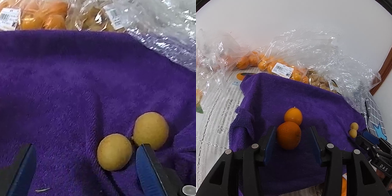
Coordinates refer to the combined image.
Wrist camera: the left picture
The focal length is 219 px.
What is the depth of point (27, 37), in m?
0.247
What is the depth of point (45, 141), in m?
0.171
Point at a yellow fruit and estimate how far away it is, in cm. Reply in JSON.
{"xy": [115, 151], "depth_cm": 13.9}
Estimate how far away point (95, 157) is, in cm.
15.2
